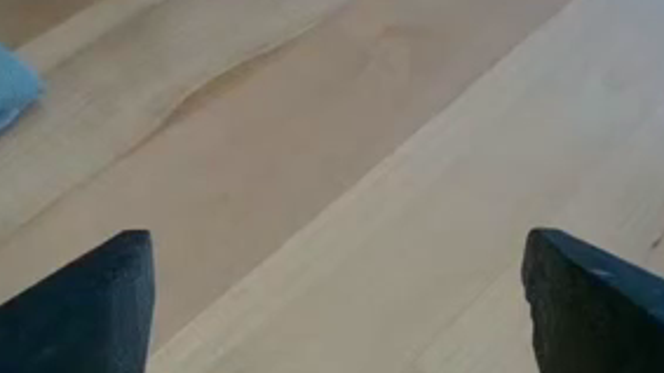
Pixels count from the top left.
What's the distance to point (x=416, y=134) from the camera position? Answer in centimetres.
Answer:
About 25.1 centimetres.
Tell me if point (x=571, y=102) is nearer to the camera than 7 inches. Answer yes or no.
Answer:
No.
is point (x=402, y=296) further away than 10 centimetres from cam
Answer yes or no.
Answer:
Yes.
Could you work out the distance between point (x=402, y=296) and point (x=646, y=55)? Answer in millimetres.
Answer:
About 144 millimetres.
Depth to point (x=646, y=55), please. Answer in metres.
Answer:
About 0.295 metres.
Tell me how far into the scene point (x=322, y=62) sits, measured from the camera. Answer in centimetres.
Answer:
About 25.2 centimetres.
